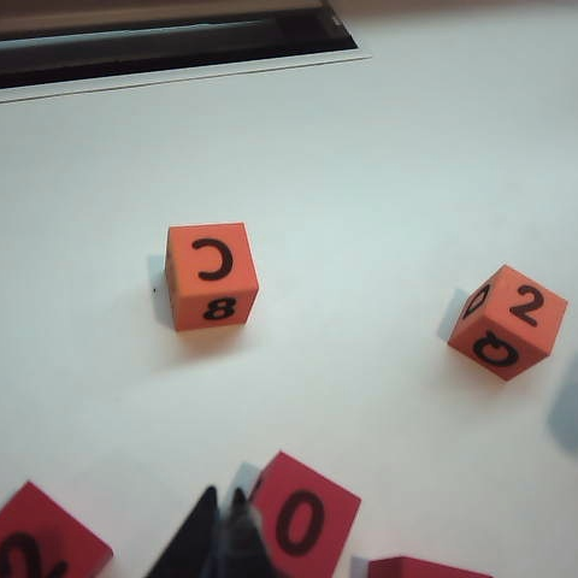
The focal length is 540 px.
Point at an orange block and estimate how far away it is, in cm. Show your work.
Location: (508, 324)
Opposite edges: (485, 366), (535, 282)
Span in the image = sqrt((535 - 485)**2 + (366 - 282)**2) = 98 px
Real span ~ 7.0 cm
Depth = focal length * real span / span in the image = 540 * 7.0 / 98 = 38.6 cm
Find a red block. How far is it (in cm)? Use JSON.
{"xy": [34, 541], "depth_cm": 25.2}
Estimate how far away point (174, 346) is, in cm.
36.6
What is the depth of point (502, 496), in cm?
36.2
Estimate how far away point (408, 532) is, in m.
0.339
